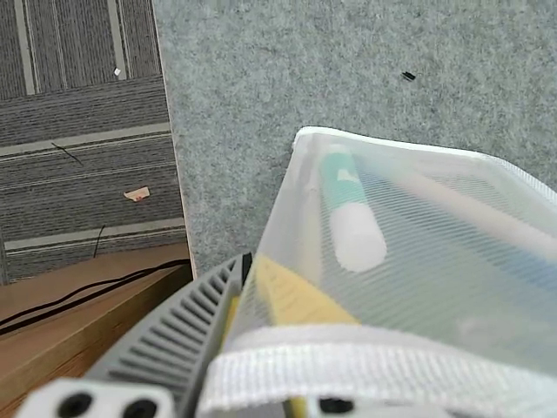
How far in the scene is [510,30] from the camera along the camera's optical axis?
242 mm

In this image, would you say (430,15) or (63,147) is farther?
(63,147)

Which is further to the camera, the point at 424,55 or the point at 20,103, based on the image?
the point at 20,103

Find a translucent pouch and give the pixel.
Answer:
(419, 252)

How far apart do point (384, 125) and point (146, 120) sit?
93.4 centimetres

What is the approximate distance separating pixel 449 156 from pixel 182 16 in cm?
18.1

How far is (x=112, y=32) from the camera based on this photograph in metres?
1.050

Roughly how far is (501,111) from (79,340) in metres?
0.321

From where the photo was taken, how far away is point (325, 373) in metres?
0.063

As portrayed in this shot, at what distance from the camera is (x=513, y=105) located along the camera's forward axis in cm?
24.6

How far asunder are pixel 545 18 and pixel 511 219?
0.465 feet

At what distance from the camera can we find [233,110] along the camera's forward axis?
0.826ft

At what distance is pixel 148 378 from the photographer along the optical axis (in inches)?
2.63

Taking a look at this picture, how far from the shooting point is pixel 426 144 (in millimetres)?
249

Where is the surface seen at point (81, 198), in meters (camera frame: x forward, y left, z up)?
(1.109, 0.522, 0.017)

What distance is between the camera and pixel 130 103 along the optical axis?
1.071m

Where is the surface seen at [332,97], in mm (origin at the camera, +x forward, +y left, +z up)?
(249, -40, 67)
